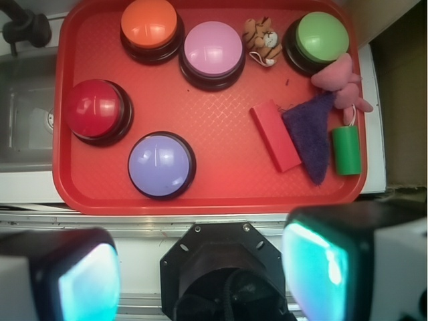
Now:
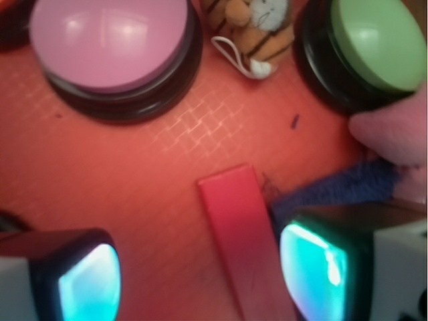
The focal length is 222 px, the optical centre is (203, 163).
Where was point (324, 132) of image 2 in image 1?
[301, 85]
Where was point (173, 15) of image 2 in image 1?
[237, 46]
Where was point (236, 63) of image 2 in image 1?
[259, 61]
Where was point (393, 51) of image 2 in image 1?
[323, 46]
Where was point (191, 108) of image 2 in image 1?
[243, 82]
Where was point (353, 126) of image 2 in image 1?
[312, 80]
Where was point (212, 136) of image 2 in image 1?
[253, 91]
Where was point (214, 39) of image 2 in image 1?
[250, 53]
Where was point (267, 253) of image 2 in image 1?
[282, 132]
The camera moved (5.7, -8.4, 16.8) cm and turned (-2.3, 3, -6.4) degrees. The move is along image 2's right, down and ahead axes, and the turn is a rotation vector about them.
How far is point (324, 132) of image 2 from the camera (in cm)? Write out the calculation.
Match in image 1: (301, 85)
Lens distortion: small
Corrected for the turn = (301, 85) rotated by (2.3, -3, 6.4) degrees = (297, 87)
Disparity in y = 87 − 132 = -45 px
Pixels from centre = 87 − 163 = -76 px
Depth = (focal length × move down − pixels from centre × move ahead) / disparity = (222 × (-8.4) − (-76) × 16.8) / (-45) = (-1864.8 − (-1276.8)) / (-45) = -588 / (-45) = 13.1 cm
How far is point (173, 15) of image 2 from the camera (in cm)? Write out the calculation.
Match in image 1: (237, 46)
Lens distortion: too large to triangulate
Depth by eye ≈ 9.2 cm
